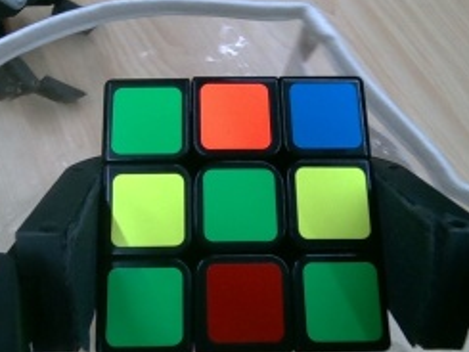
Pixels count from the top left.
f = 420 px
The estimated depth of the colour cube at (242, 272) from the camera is 8.3 centimeters.
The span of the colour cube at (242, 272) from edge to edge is 5.6 centimeters.
